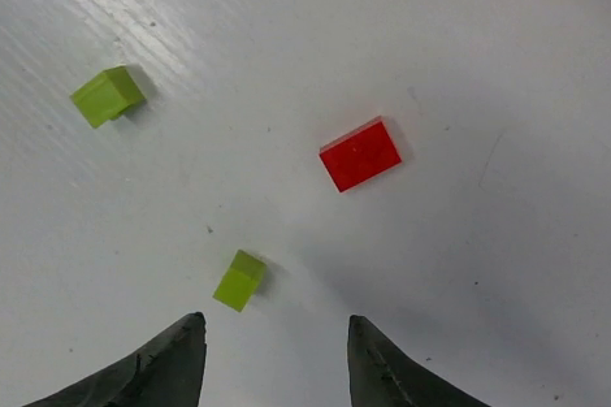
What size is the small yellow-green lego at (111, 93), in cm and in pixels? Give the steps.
Physical span ≈ 2.0 cm
Endpoints: (82, 113), (132, 80)
Span in pixels = √((132 − 82)² + (113 − 80)²) = 60 px
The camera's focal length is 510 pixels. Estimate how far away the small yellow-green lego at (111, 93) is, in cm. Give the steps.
Distance from the camera = focal length × physical span ÷ span in pixels = 510 × 2.0 ÷ 60 = 17.0 cm
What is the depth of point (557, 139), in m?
0.173
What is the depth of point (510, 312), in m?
0.204
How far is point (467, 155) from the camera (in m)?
0.178
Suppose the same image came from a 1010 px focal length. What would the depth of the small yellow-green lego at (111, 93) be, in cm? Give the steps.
Distance from the camera = focal length × physical span ÷ span in pixels = 1010 × 2.0 ÷ 60 = 33.7 cm
